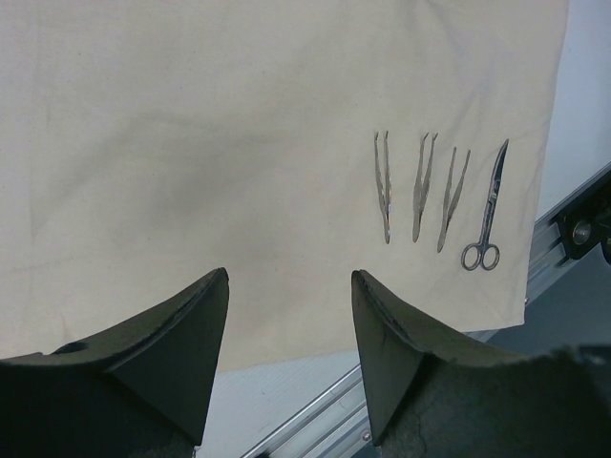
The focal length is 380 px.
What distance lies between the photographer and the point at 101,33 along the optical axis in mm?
241

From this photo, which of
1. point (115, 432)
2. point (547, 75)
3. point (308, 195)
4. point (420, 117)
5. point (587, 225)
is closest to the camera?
point (115, 432)

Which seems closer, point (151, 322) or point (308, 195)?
point (151, 322)

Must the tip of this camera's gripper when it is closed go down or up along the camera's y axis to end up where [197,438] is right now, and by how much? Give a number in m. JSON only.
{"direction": "down", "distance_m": 0.043}

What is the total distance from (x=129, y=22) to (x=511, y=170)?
1.200 ft

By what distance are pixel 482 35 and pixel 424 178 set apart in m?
0.140

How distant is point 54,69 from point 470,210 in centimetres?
36.5

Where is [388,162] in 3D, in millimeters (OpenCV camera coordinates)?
(75, -63, 333)

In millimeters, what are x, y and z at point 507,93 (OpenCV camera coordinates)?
(199, -137, 363)

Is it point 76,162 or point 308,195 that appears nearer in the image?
point 76,162

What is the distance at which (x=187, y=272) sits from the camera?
0.958 feet

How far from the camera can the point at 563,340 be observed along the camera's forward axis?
0.483 m

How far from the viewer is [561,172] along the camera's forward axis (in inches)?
16.43

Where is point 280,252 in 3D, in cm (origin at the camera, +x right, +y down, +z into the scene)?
(-2.0, 1.6, 31.5)

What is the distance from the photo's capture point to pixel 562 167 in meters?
0.416

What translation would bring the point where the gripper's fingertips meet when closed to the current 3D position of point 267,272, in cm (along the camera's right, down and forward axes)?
(-2.5, 1.6, 16.5)

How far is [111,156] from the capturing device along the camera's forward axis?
25.7 cm

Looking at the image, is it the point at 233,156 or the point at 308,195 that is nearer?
the point at 233,156

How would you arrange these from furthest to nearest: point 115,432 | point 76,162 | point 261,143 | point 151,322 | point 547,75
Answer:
point 547,75 > point 261,143 > point 76,162 > point 151,322 > point 115,432

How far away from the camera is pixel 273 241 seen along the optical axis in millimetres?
311

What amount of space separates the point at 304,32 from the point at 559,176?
0.330 metres

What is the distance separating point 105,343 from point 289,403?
31.0 centimetres

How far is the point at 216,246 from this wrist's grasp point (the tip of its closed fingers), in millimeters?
160

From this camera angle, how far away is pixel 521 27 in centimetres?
35.3

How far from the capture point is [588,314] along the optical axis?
490 millimetres

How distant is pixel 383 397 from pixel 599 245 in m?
0.515

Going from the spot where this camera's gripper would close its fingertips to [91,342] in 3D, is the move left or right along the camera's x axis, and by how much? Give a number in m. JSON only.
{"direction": "left", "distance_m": 0.039}
